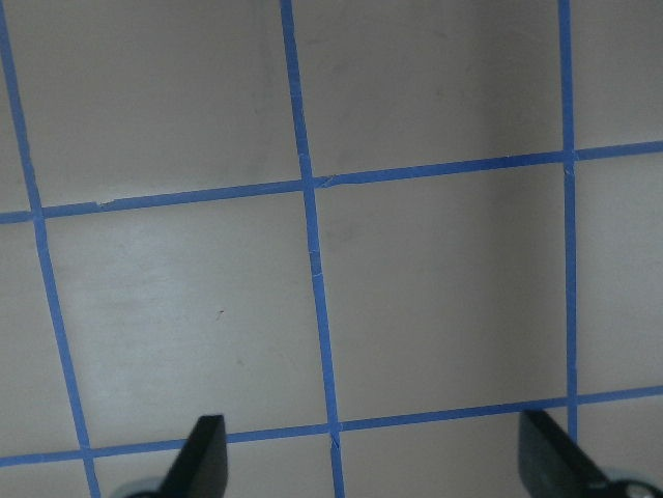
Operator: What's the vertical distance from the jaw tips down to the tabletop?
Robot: 292mm
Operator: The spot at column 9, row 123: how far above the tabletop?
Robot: 0mm
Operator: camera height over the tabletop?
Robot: 439mm
